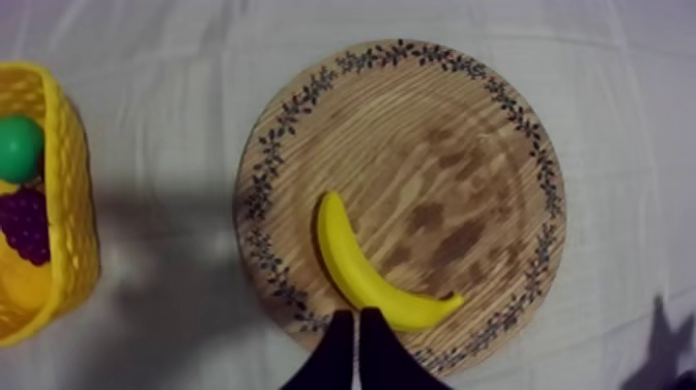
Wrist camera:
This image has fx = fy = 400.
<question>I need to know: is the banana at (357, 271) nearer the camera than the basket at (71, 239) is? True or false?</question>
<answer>false</answer>
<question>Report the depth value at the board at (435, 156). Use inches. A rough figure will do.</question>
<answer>15 in or so.</answer>
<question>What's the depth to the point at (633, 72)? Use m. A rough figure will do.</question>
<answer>It's 0.42 m away.</answer>
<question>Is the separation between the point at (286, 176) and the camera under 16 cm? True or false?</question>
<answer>false</answer>
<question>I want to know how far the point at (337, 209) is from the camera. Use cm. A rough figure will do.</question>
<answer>It's roughly 34 cm from the lens.</answer>
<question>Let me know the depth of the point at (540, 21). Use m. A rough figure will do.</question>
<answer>Maybe 0.41 m.</answer>
